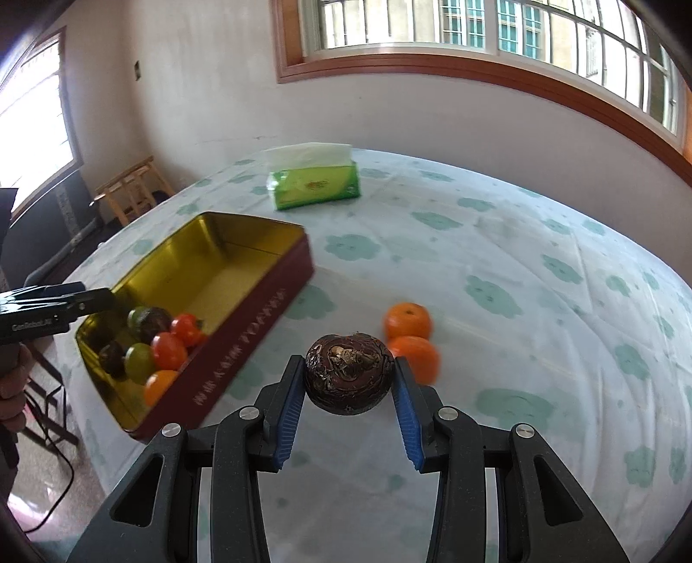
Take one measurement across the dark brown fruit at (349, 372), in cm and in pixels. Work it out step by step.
Physical size ≈ 3.5 cm
Edge pixels: (349, 334), (349, 415)
Size in pixels = 415 - 334 = 81 px
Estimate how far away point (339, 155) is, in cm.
35.8
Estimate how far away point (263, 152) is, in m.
0.673
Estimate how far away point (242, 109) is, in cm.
96.8
